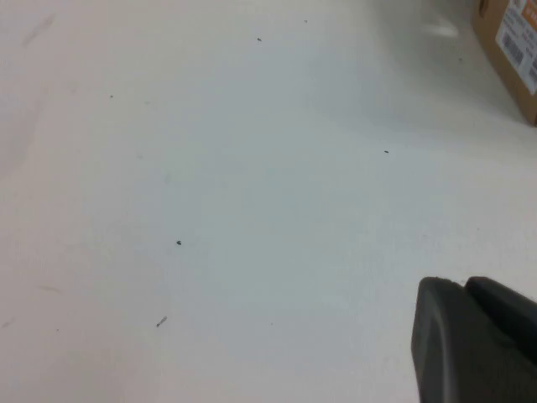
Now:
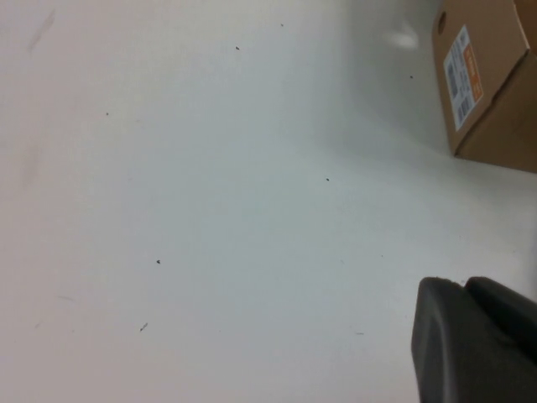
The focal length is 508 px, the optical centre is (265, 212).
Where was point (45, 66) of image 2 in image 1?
[39, 58]
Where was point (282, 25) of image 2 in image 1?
[305, 20]
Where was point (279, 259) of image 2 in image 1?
[339, 236]
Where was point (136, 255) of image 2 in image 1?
[146, 236]
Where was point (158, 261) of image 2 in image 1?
[178, 244]
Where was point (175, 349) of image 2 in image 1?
[206, 349]
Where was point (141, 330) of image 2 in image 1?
[155, 326]
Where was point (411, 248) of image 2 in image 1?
[511, 219]
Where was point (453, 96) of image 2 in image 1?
[517, 62]
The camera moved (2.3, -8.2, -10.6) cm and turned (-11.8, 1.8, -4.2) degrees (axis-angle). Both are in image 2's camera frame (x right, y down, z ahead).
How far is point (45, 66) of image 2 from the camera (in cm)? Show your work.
Match in image 1: (39, 58)
Lens distortion: small
Without the rotation = (39, 58) rotated by (11.8, -1.8, 4.2) degrees = (14, -89)
Parallax in y = -89 - 66 = -155 px
Pixels from centre = -89 - 212 = -301 px
Depth = (focal length × move down - pixels from centre × move ahead) / parallax = (508 × (-8.2) - (-301) × (-10.6)) / (-155) = (-4165.6 - 3190.6) / (-155) = -7356.2 / (-155) = 47.5 cm
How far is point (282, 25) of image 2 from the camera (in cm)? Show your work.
Match in image 1: (305, 20)
Lens distortion: small
Without the rotation = (305, 20) rotated by (11.8, -1.8, 4.2) degrees = (312, -107)
Parallax in y = -107 - 25 = -132 px
Pixels from centre = -107 - 212 = -319 px
Depth = (focal length × move down - pixels from centre × move ahead) / parallax = (508 × (-8.2) - (-319) × (-10.6)) / (-132) = (-4165.6 - 3381.4) / (-132) = -7547 / (-132) = 57.2 cm
